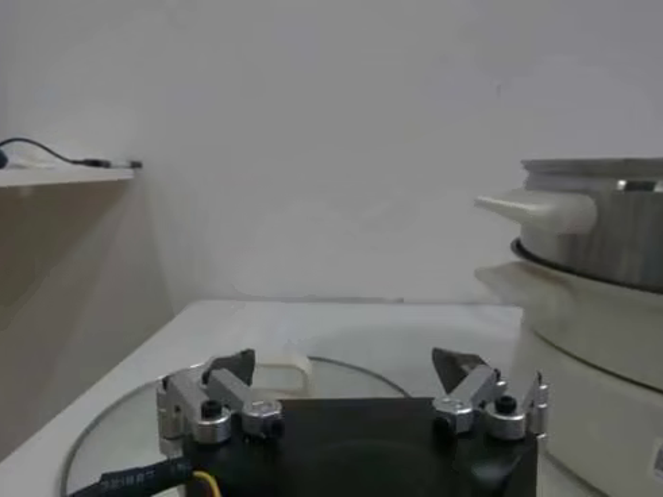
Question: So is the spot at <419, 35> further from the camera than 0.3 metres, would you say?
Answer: Yes

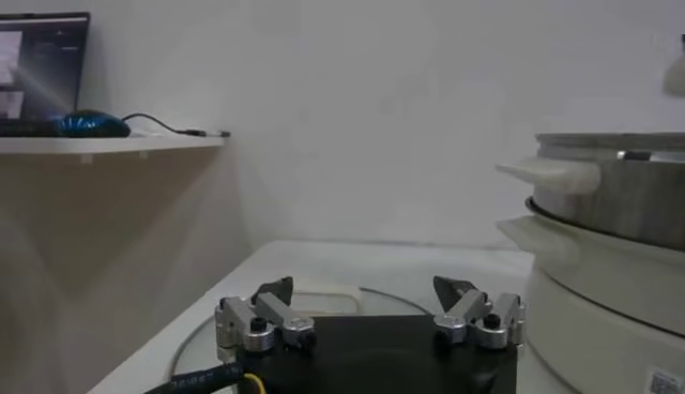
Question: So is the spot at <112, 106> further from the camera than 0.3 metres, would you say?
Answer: Yes

